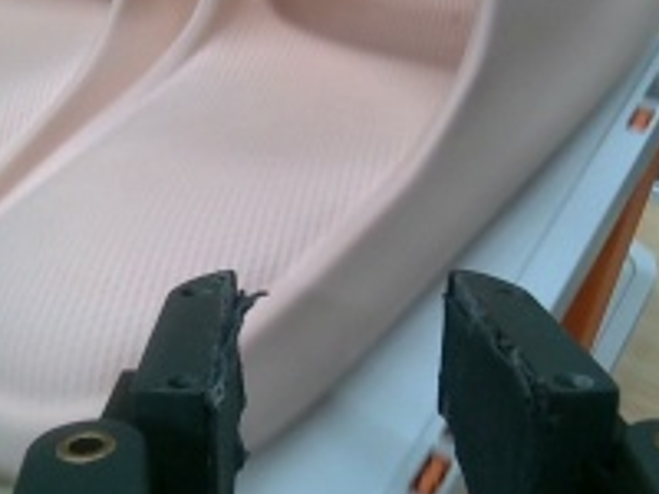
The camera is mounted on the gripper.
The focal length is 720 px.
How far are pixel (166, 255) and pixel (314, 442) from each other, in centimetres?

5.2 centimeters.

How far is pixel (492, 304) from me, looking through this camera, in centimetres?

9.1 centimeters.

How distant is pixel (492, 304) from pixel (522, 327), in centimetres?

0.7 centimeters.

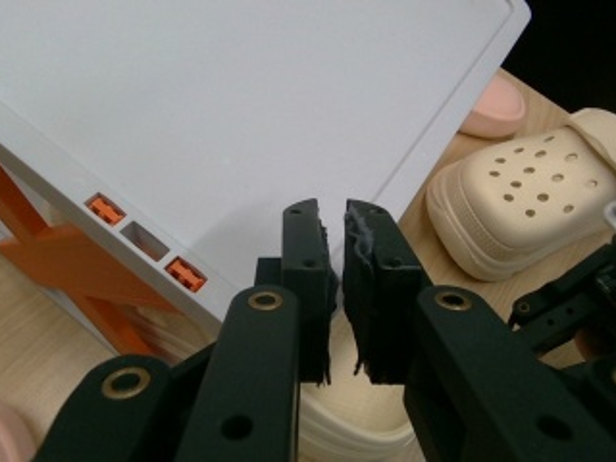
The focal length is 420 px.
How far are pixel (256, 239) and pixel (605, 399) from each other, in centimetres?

8.1 centimeters.

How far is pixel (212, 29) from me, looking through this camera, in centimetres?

15.1 centimeters.

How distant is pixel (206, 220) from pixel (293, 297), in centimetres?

4.9 centimeters.

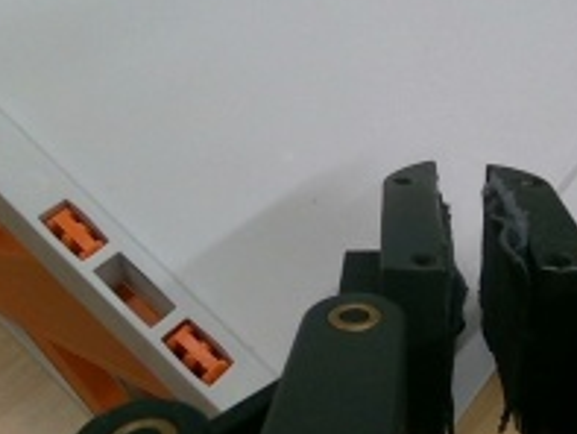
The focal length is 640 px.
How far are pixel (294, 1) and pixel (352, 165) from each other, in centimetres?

4.2 centimeters.

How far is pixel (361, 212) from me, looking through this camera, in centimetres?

11.4 centimeters.

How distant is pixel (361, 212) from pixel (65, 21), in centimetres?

6.4 centimeters.

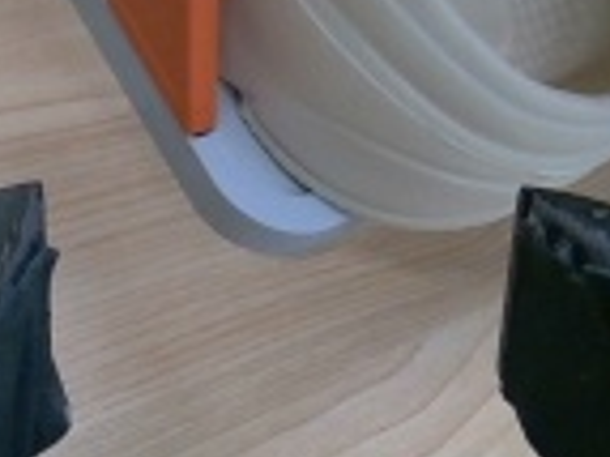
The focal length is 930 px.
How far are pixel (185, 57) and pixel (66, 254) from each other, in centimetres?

4.7 centimeters.

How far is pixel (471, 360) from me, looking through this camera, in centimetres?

22.3 centimeters.

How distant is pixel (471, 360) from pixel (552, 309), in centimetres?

12.7 centimeters.

